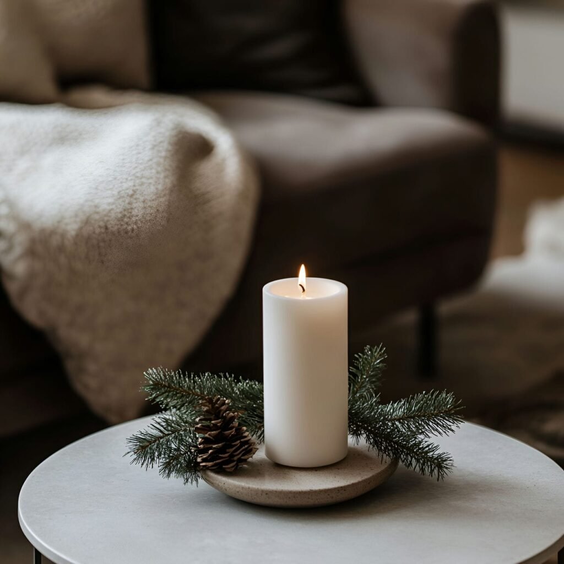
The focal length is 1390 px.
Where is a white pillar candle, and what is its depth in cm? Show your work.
Position in the image: (306, 370)
Edges: (303, 267), (306, 467)
Span in the image = √((306 − 303)² + (467 − 267)²) = 200 px
Real span ≈ 16.5 cm
Distance from the camera = focal length × real span / span in the image = 1390 × 16.5 / 200 = 114.7 cm
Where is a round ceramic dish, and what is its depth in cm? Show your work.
Position in the image: (303, 479)
Edges: (212, 486), (393, 472)
Span in the image = √((393 − 212)² + (486 − 472)²) = 182 px
Real span ≈ 14.9 cm
Distance from the camera = focal length × real span / span in the image = 1390 × 14.9 / 182 = 113.8 cm
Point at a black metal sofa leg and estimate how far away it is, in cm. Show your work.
Position in the image: (427, 342)
Edges: (427, 303), (427, 379)
Span in the image = 379 − 303 = 76 px
Real span ≈ 13.4 cm
Distance from the camera = focal length × real span / span in the image = 1390 × 13.4 / 76 = 245.1 cm
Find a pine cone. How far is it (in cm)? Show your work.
Position in the image: (221, 437)
Edges: (210, 397), (232, 471)
Span in the image = √((232 − 210)² + (471 − 397)²) = 77 px
Real span ≈ 6.5 cm
Distance from the camera = focal length × real span / span in the image = 1390 × 6.5 / 77 = 117.3 cm
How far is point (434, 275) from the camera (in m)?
2.369
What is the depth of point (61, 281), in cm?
167.4
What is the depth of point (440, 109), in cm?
246.5
